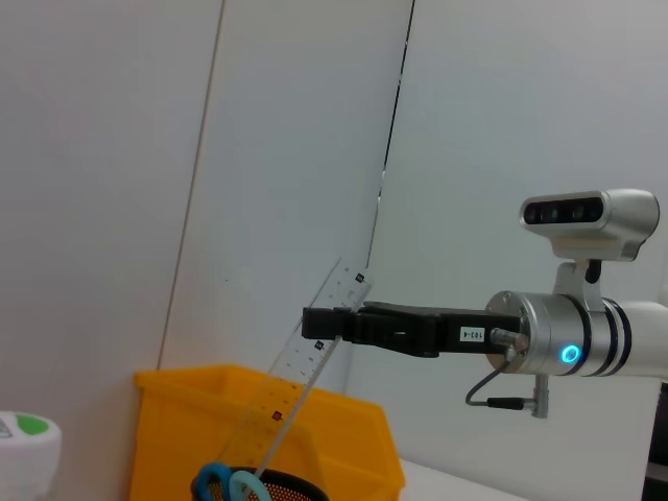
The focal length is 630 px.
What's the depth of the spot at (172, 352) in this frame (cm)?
Around 60.4 centimetres.

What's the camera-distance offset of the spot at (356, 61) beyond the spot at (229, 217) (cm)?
18.7 centimetres.

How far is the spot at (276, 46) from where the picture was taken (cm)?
About 67.9 centimetres.

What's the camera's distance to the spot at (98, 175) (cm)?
Roughly 49.9 centimetres.

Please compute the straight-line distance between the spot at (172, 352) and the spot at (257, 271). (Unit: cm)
It's about 14.4 centimetres.

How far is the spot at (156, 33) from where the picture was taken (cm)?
Looks like 53.1 centimetres.

